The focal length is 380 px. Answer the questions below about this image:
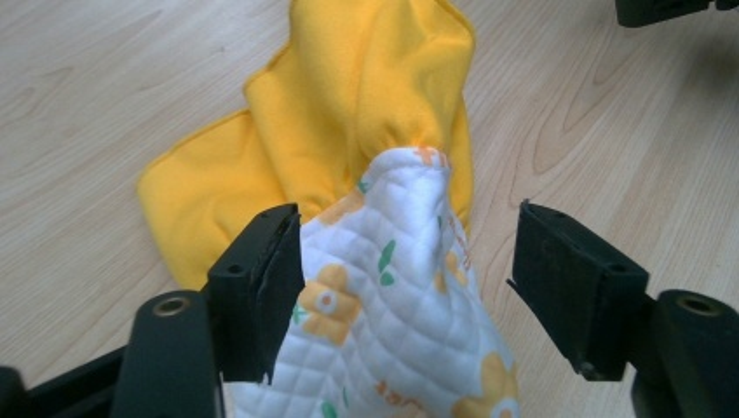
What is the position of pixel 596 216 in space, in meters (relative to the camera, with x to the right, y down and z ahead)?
(0.124, 0.004, 0.206)

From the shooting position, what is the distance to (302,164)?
180mm

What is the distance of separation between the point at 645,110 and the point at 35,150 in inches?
14.51

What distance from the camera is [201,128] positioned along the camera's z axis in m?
0.222

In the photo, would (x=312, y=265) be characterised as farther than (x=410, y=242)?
Yes

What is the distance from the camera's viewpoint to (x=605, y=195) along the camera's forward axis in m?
0.211

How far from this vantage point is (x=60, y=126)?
0.727 feet

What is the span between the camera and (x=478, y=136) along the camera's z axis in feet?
0.742

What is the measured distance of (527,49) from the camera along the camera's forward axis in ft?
0.855

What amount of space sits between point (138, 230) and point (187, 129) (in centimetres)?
6.6

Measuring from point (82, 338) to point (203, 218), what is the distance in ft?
0.249

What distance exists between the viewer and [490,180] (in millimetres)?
213

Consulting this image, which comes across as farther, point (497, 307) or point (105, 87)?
point (105, 87)

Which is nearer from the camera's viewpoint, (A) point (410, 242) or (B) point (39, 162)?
(A) point (410, 242)

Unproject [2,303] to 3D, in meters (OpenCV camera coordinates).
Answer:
(-0.172, 0.044, 0.177)

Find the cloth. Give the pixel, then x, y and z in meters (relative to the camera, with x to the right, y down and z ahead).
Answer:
(384, 262), at (0.004, 0.014, 0.099)

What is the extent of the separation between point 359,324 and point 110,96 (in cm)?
22.3

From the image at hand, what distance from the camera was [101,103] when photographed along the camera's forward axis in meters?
0.230
